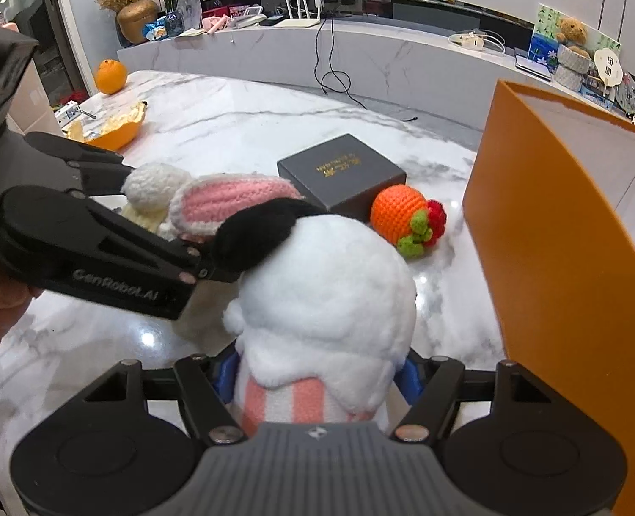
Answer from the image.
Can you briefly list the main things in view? Plush toys, dark box, orange crochet toy, orange box, black grippers
Which one is less deep in the scene, the spot at (531, 74) or the spot at (171, 313)? spot at (171, 313)
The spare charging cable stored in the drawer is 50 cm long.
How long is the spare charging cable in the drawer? 50 cm
What distance is the black ear at (253, 235) from the camera at in cm? Number only. 9.6
Of the spot at (368, 258) and the spot at (206, 450), which sits deeper in the scene? spot at (368, 258)
Depth check: is the counter at (249, 122) in front of the white plush toy at (325, 294) from the camera's point of view? True or false? false
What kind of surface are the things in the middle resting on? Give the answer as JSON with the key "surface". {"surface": "white marble-patterned countertop with grey veins"}
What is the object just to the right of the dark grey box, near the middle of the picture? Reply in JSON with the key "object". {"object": "orange crochet toy with green and red details"}
